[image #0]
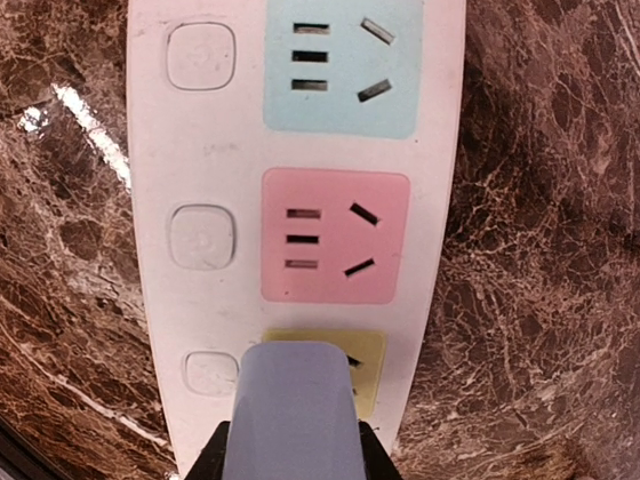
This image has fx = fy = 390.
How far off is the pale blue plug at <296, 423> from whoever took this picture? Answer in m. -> 0.069 metres
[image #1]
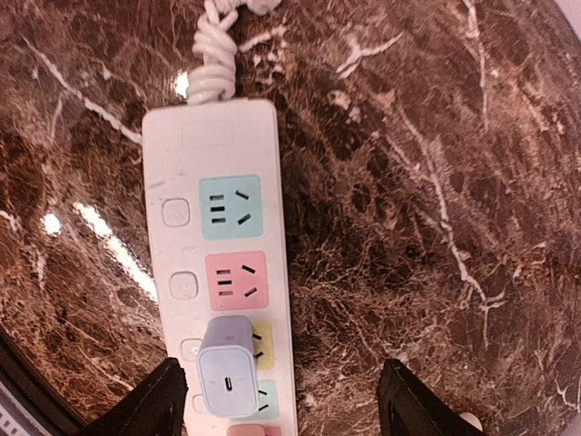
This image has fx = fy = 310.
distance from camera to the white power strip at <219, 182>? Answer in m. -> 0.168 metres
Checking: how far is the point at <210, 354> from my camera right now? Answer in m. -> 0.132 metres
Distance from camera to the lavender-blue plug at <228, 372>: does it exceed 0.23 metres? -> No
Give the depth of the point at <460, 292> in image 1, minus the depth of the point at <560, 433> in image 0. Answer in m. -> 0.048 metres
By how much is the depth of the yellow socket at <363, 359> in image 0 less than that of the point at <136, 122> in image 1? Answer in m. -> 0.085 metres
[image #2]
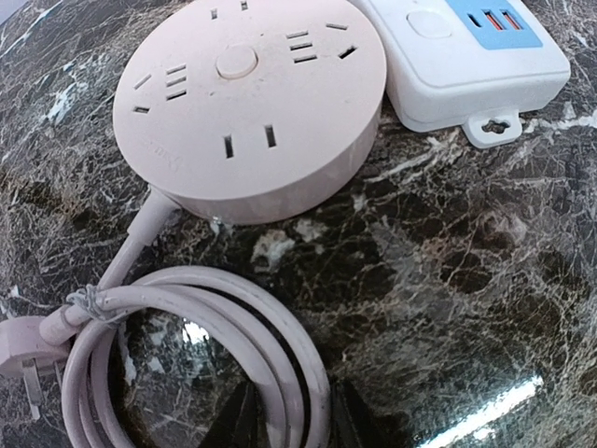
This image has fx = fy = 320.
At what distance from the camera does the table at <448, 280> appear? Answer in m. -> 0.101 metres
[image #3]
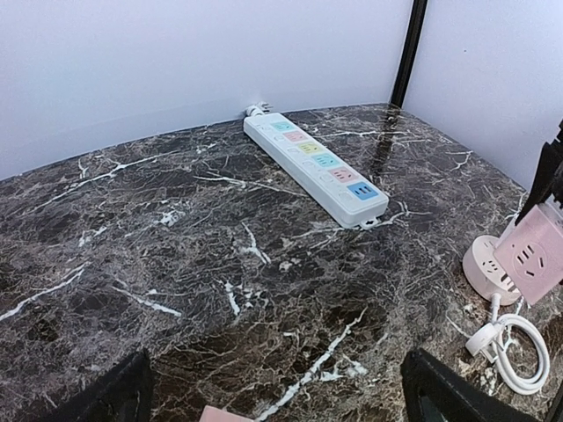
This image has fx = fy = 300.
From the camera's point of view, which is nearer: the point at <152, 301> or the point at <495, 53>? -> The point at <152, 301>
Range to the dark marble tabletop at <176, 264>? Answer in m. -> 0.315 metres
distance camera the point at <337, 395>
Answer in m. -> 0.221 metres
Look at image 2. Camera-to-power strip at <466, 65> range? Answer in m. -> 0.087 metres
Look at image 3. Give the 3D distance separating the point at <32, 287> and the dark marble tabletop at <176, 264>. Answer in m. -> 0.181 metres
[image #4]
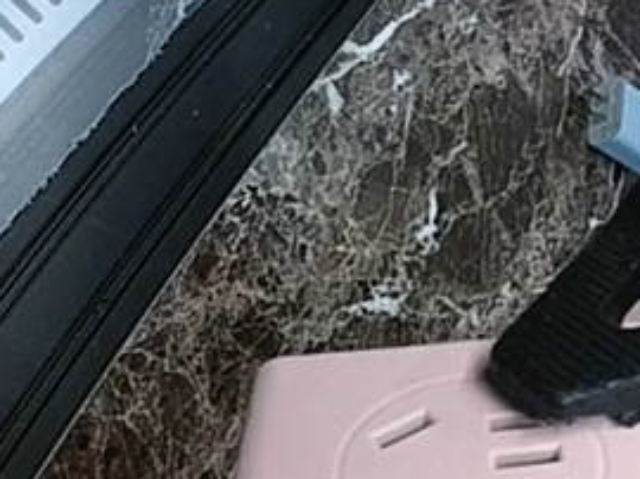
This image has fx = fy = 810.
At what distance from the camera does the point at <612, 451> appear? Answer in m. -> 0.087 metres
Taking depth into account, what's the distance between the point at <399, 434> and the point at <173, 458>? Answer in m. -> 0.215 metres
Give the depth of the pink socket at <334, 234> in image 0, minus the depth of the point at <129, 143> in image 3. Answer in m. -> -0.417 metres
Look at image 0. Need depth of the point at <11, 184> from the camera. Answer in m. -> 0.108 metres
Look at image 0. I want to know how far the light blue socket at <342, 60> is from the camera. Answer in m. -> 0.075 metres
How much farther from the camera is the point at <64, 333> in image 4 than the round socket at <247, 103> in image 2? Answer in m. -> 0.188 metres
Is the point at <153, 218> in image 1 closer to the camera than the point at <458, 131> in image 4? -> Yes
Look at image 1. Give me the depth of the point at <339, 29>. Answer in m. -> 0.199 metres
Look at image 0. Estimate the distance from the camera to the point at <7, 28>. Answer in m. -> 0.089 metres
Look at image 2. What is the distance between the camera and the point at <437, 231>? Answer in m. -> 0.105 metres
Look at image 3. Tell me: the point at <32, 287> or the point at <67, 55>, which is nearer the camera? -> The point at <32, 287>
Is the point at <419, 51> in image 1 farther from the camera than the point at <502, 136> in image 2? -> Yes
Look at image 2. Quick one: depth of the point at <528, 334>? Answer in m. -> 0.091 metres
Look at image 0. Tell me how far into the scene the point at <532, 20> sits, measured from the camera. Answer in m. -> 0.103 metres
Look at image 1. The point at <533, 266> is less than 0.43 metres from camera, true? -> Yes
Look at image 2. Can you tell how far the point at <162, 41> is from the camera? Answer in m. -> 0.106 metres
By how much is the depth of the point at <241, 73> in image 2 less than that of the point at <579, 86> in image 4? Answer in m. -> 0.355 metres
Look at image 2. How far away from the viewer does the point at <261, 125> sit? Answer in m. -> 0.091 metres
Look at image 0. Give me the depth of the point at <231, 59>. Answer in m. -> 0.074 metres
